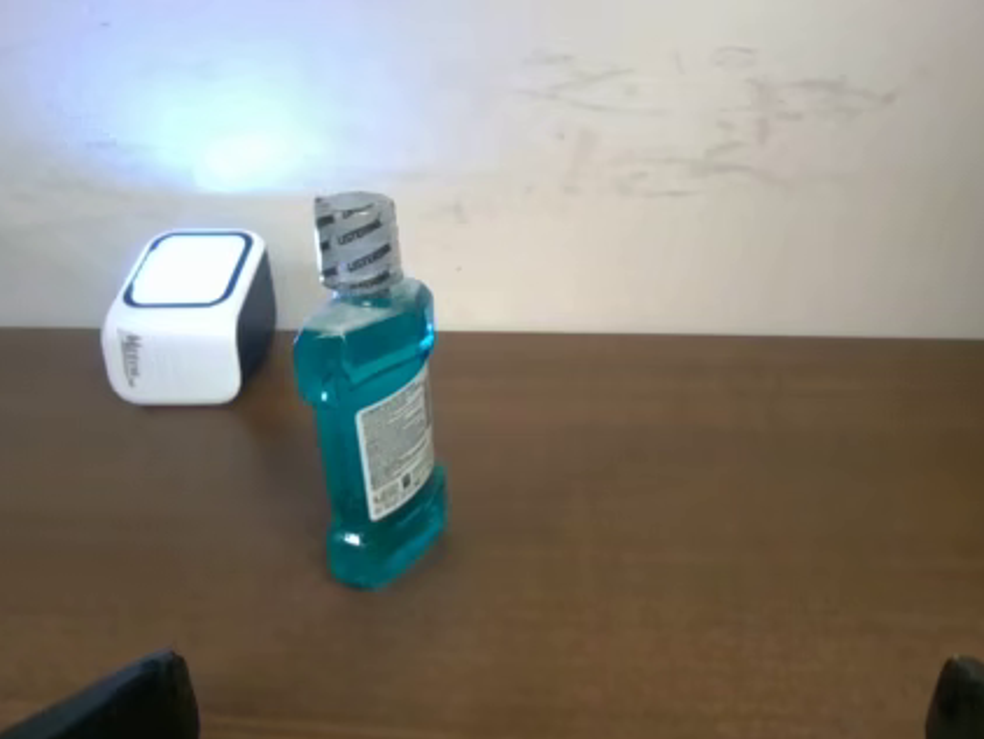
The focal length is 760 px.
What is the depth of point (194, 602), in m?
0.352
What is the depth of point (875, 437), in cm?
48.5
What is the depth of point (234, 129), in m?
0.563
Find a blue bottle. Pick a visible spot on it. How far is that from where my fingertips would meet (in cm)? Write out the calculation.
Where the fingertips would meet: pixel (555, 694), depth ≈ 9.5 cm
Blue bottle: pixel (364, 341), depth ≈ 30.1 cm
Ahead = object depth - fingertip depth = 30.1 - 9.5 = 20.6 cm
Right of the fingertips ≈ -7.6 cm
Down from the fingertips ≈ -6.5 cm
Total distance = √(ahead² + right² + down²) = √(20.6² + (-7.6)² + (-6.5)²) = 22.9 cm
